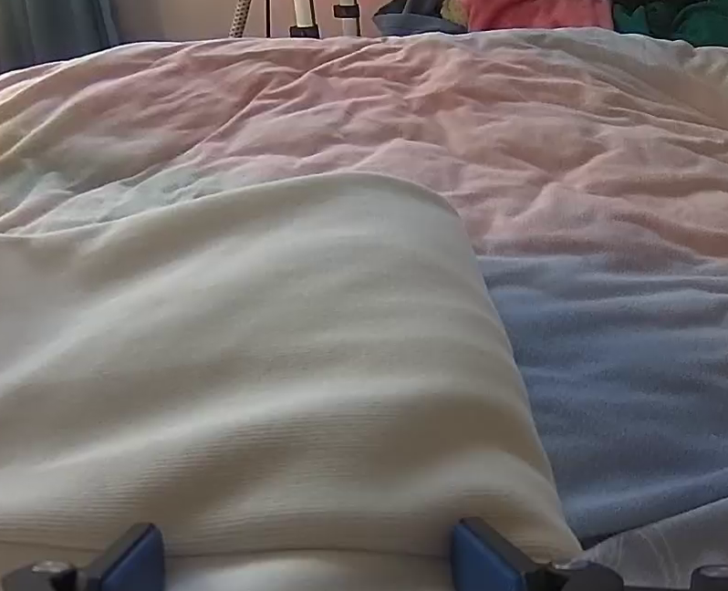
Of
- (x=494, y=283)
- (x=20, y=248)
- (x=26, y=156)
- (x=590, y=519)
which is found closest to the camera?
(x=590, y=519)

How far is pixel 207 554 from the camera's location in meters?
0.133

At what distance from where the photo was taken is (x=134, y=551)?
0.362ft

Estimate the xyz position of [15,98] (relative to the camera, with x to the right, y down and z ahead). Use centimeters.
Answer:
(-29.7, -18.1, 52.1)

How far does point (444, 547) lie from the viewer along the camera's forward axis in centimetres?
13.4

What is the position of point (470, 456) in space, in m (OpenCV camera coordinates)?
(0.024, 0.036, 0.151)

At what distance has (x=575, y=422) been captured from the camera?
233 mm

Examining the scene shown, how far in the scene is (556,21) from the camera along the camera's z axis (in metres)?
1.144

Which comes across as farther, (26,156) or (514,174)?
(26,156)

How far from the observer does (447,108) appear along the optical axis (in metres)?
0.474

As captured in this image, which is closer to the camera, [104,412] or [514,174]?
[104,412]

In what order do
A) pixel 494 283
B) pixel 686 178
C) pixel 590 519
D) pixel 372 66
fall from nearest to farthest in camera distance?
1. pixel 590 519
2. pixel 494 283
3. pixel 686 178
4. pixel 372 66

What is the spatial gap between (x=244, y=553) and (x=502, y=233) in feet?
0.815

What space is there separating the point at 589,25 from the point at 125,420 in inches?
46.67

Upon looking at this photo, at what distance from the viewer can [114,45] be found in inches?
65.31

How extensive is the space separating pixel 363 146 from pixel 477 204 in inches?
4.14

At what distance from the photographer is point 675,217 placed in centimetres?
35.7

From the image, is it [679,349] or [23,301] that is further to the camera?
[679,349]

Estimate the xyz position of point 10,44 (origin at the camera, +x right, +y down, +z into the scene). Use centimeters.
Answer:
(-96.3, -73.5, 163.5)

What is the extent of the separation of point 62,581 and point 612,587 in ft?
0.269

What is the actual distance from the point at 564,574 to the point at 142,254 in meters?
0.182

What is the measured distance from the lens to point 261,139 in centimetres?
45.7

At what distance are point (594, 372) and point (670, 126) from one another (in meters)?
0.283
